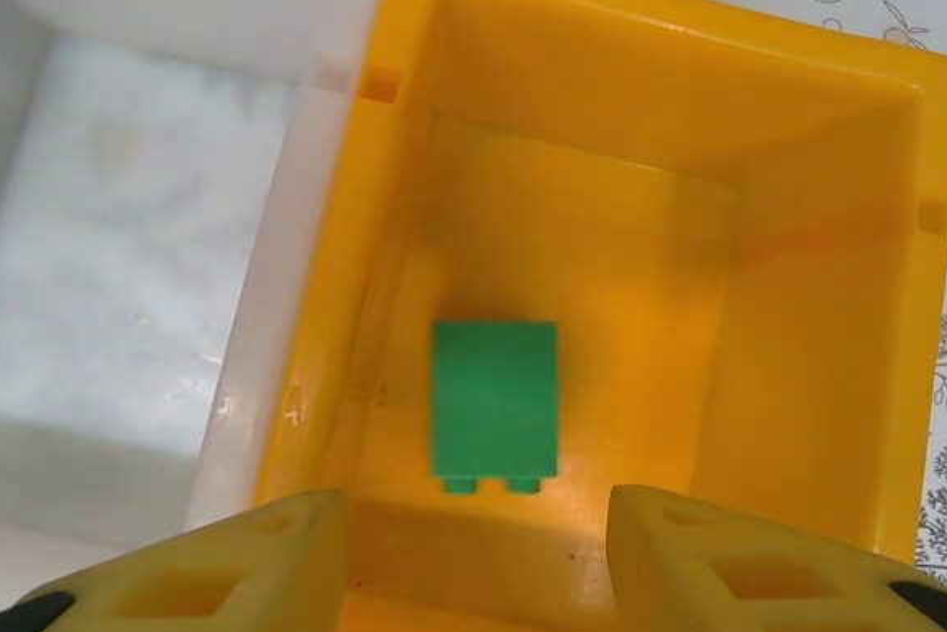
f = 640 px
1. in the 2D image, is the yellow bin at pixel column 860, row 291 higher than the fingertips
Yes.
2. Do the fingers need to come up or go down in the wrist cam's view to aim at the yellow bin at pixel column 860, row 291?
Shift up.
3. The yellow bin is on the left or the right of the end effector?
The answer is right.
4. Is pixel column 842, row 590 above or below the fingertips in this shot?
In the shot, pixel column 842, row 590 is below the fingertips.
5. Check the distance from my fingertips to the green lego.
Around 2.4 inches, I'd say.
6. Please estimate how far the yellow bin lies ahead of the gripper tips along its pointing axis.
Estimated 2.0 inches.
